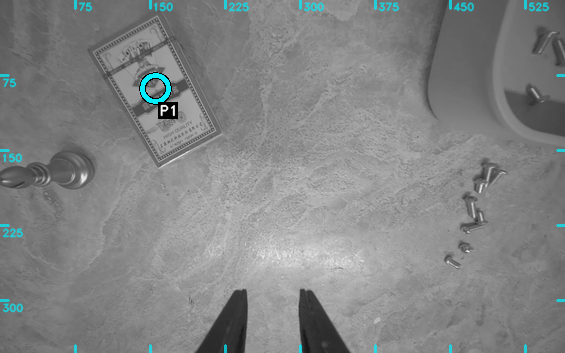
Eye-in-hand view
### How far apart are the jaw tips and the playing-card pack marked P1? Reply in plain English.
The fingertips are 15.2 centimeters from the playing-card pack marked P1.

